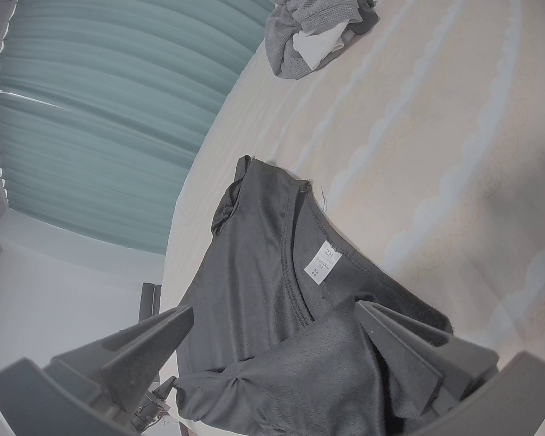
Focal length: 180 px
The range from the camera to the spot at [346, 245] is 0.135 meters.
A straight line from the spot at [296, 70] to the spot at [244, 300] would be 0.377 meters long.
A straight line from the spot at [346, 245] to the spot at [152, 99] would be 1.675 meters long.
